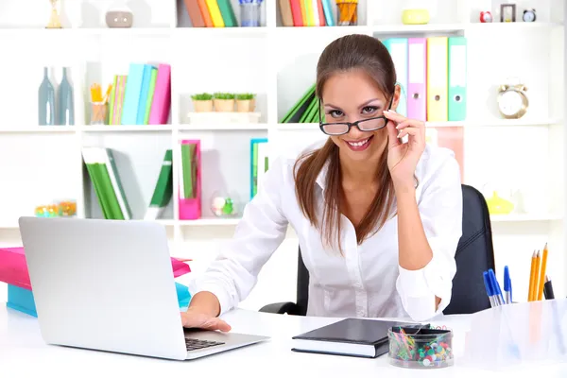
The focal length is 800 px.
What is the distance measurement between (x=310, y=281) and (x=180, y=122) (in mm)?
1657

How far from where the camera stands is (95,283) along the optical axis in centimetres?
129

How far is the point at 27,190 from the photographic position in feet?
11.8

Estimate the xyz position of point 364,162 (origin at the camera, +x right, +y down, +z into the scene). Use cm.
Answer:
(19, -6, 190)

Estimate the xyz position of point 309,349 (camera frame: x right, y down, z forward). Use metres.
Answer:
(0.04, 0.27, 1.33)

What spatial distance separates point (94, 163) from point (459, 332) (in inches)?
88.1

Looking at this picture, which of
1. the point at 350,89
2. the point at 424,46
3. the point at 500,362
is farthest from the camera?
the point at 424,46

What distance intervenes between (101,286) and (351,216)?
802 millimetres

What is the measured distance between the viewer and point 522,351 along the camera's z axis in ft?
3.99

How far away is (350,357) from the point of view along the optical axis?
128cm

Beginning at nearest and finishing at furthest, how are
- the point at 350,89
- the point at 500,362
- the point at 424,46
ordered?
1. the point at 500,362
2. the point at 350,89
3. the point at 424,46

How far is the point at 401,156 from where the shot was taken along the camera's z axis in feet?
5.68

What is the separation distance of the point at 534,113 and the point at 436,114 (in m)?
0.49

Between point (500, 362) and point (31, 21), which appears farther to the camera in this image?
point (31, 21)

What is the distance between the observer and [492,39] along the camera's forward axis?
3.53 meters

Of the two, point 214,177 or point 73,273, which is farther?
point 214,177

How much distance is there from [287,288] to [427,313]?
1974 mm

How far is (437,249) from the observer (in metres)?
1.70

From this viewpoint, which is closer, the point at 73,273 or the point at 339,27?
the point at 73,273

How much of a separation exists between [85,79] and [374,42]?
1981mm

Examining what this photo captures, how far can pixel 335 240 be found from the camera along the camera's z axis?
1910mm

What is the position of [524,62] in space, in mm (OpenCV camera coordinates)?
(1066, -557, 3525)

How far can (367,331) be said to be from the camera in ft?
4.51
